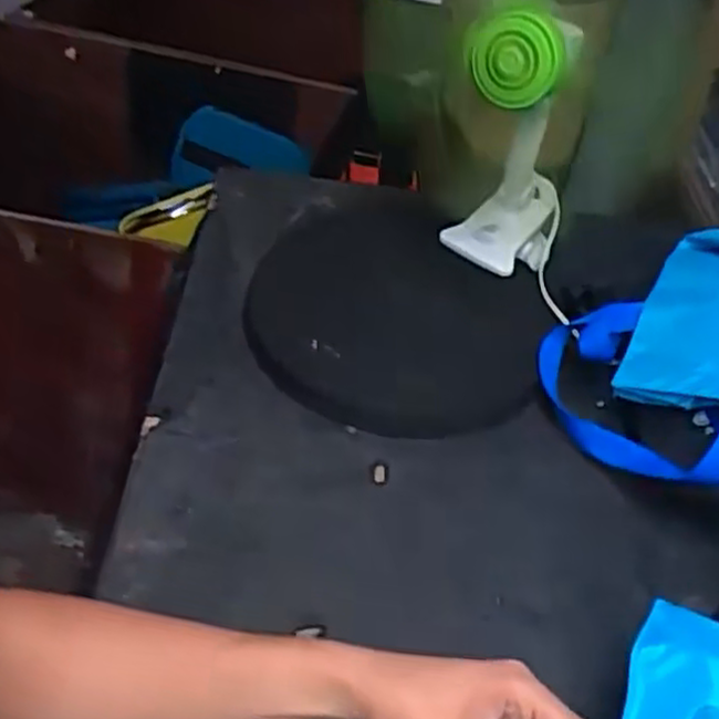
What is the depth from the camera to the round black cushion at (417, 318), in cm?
76.5
